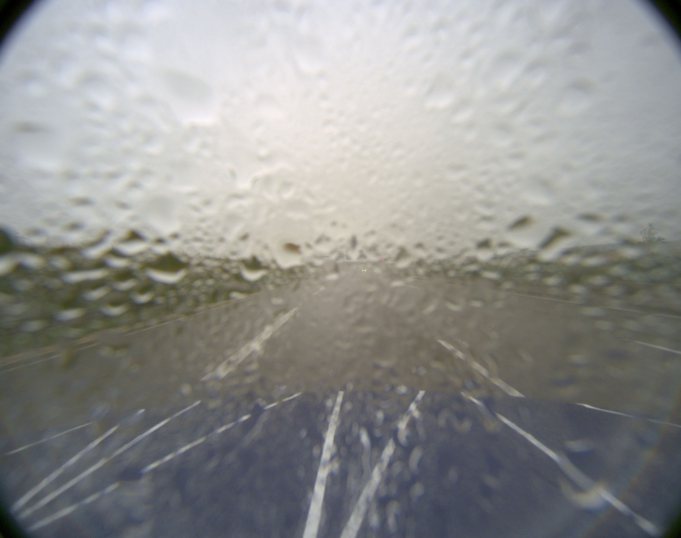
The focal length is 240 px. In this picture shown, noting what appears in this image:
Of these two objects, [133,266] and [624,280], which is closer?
[624,280]

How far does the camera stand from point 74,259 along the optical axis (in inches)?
467

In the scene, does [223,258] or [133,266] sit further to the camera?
[223,258]

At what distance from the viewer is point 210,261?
2392 cm

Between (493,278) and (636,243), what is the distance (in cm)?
2754

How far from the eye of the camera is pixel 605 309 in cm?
845

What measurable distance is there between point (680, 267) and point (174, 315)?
59.9ft

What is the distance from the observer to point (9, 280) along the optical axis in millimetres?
8999

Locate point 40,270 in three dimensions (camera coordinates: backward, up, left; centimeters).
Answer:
(-984, 2, 1238)

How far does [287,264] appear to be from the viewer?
180 ft

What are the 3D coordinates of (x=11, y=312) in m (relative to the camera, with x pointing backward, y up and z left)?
(-8.05, -1.37, 11.11)

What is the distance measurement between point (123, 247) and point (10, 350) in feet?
37.5

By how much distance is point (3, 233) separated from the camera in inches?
404

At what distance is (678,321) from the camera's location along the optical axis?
21.6ft

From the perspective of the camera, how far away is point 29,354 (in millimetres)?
5420

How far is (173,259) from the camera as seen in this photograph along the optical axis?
19234 mm

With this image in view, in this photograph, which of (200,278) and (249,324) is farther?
(200,278)

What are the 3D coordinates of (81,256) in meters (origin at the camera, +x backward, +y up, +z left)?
(-12.52, 0.80, 13.65)

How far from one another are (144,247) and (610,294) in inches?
1023

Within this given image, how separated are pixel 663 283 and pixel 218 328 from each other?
1460 cm

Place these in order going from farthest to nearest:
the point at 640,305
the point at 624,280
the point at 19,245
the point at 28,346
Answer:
the point at 19,245, the point at 624,280, the point at 640,305, the point at 28,346

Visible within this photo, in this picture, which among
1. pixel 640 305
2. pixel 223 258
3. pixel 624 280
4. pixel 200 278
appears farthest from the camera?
pixel 223 258

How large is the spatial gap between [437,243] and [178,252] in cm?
2275
